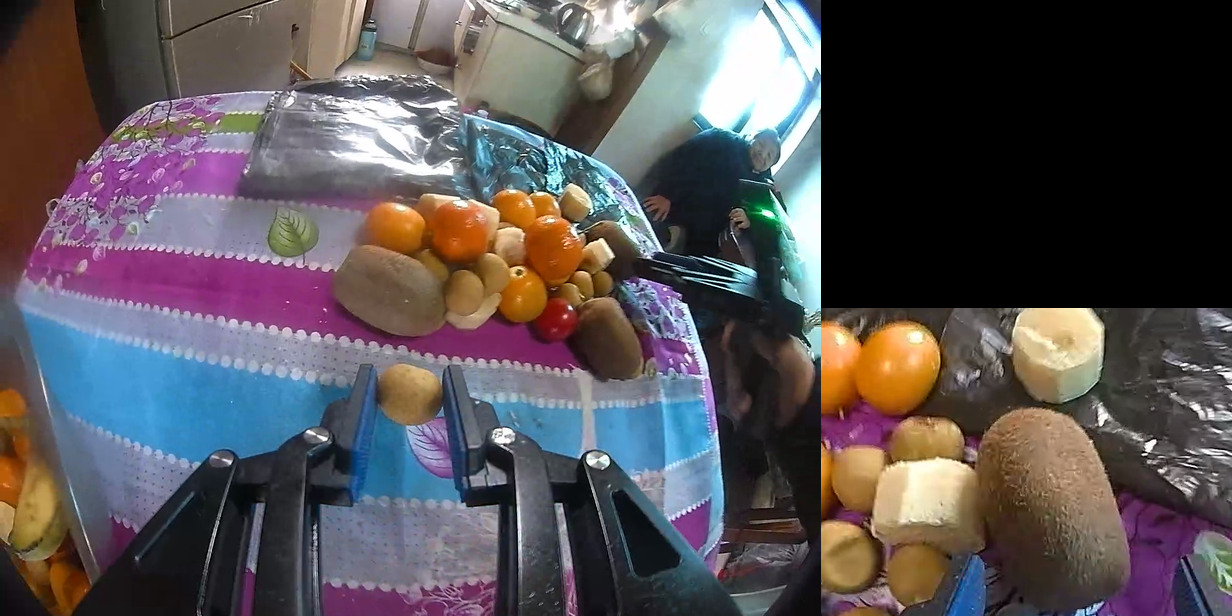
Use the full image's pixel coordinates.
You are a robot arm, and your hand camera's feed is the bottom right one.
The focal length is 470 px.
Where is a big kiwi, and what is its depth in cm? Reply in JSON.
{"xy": [1053, 507], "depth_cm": 11.8}
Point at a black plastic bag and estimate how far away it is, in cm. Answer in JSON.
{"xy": [1156, 365], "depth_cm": 18.2}
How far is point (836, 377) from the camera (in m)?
0.17
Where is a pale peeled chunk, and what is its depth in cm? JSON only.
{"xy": [927, 507], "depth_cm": 13.5}
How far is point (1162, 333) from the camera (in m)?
0.19
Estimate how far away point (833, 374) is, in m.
0.17
